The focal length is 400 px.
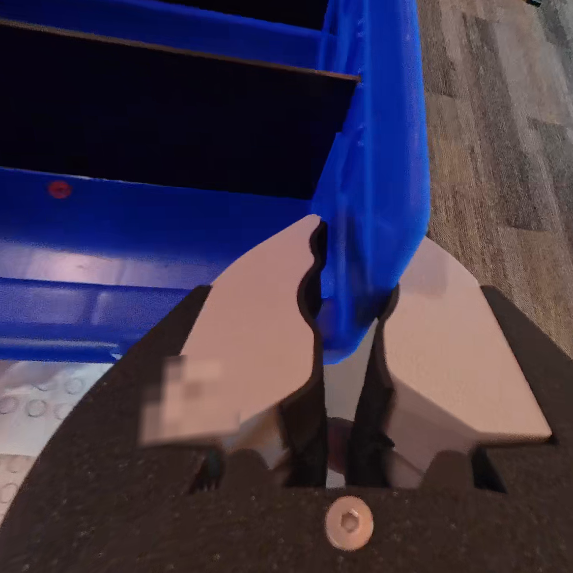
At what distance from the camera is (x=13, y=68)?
0.450ft

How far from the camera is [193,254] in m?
0.188

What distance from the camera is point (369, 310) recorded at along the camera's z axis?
0.103 m

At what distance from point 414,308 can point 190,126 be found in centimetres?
11.5

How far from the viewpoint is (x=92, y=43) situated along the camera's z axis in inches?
4.87

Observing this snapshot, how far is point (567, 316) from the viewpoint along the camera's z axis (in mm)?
1109

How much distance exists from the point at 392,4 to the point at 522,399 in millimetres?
110

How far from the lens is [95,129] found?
0.161 meters

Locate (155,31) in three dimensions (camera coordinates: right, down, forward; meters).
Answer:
(-0.069, -0.140, 0.218)

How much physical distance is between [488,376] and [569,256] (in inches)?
57.09

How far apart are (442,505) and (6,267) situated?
19.0cm

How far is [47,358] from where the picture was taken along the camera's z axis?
138 millimetres

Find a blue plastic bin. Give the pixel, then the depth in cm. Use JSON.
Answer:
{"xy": [390, 33], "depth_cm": 10.3}

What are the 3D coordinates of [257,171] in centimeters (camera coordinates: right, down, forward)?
(-1.1, -5.2, 17.7)

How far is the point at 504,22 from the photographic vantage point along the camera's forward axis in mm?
1513
